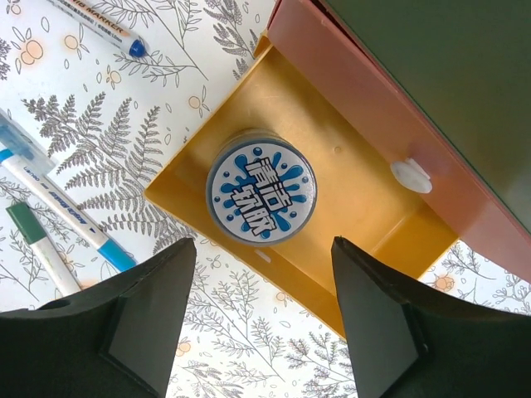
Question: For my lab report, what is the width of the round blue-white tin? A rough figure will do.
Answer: about 6 centimeters

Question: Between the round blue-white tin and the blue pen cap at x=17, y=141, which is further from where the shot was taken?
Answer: the blue pen cap

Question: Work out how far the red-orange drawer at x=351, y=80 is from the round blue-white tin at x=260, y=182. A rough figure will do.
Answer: about 8 centimeters

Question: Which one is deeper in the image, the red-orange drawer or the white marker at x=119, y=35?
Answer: the white marker

